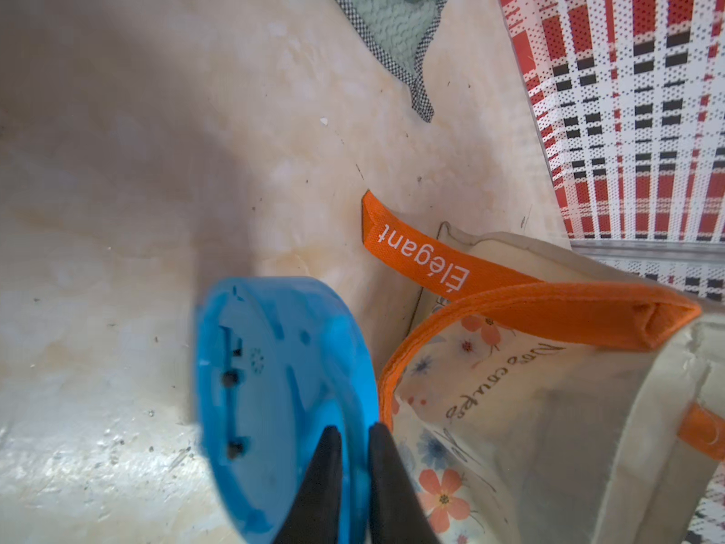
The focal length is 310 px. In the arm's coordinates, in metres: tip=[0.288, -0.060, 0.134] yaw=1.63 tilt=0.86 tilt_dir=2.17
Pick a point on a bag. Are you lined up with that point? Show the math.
Bag: pixel (571, 386)
Spot straight below the gripper: (216, 354)
Offset right in the image ≈ 0.120 m
Offset up in the image ≈ -0.010 m
Image right, in the arm's axes = (cos(yaw), sin(yaw)) = (cos(1.63), sin(1.63)) = (-0.059, 0.998)
Image up, in the arm's axes = (-sin(yaw), cos(yaw)) = (-0.998, -0.059)
Move = offset right × image right + offset up × image up = 0.120 × (-0.059, 0.998) + (-0.010) × (-0.998, -0.059) = (0.003, 0.120) m
Target = tip + move = (0.288, -0.060) + (0.003, 0.120) = (0.291, 0.060) m
Length of the move = √(0.003² + 0.120²) = 0.120 m
Lined up (within 0.02 m)? 0.120 ≥ 0.02, so no
